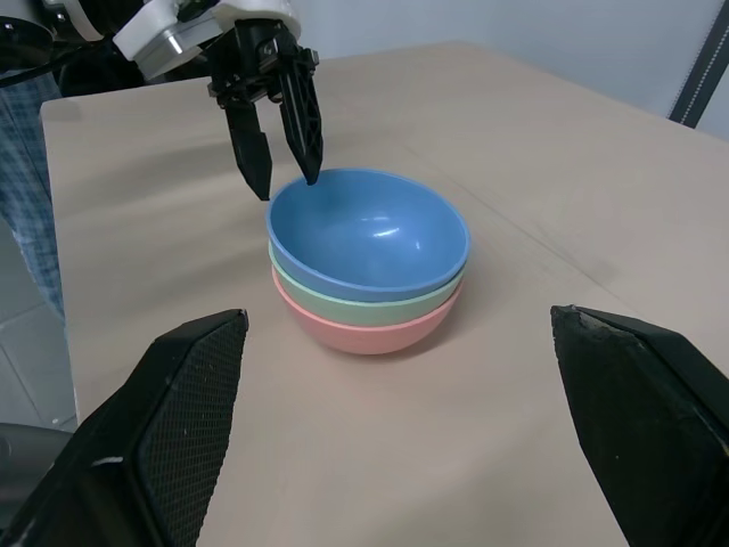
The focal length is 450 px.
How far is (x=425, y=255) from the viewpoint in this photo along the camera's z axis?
32.7cm

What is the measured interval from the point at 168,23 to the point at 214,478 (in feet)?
0.843

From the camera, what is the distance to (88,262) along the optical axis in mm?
378

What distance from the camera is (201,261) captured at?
1.246 feet

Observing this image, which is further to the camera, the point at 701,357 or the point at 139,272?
the point at 139,272

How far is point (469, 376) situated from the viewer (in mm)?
297

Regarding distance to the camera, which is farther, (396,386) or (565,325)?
(396,386)

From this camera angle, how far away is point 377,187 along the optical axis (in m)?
0.341

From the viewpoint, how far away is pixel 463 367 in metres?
0.303

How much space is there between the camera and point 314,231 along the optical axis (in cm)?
32.9

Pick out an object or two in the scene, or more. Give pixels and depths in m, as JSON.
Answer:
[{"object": "pink bowl", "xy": [366, 333], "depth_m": 0.259}, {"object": "green bowl", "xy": [377, 308], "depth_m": 0.247}]

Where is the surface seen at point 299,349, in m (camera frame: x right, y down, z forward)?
(-0.040, 0.056, 0.312)

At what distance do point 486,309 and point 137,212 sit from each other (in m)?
0.338

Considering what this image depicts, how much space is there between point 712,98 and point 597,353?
3.031ft

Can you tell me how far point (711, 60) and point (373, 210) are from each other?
0.766 meters

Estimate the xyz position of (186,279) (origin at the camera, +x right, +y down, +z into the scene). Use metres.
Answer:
(-0.138, 0.008, 0.363)

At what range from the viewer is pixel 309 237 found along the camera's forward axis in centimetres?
32.4

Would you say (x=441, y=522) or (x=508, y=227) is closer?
(x=441, y=522)
